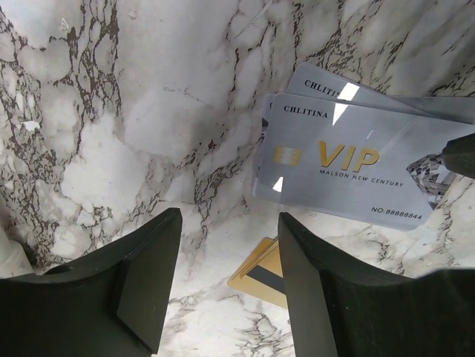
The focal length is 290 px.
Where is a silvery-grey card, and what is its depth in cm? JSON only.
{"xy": [340, 159], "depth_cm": 12.9}
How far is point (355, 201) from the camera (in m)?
0.140
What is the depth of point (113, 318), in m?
0.073
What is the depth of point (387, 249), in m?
0.162
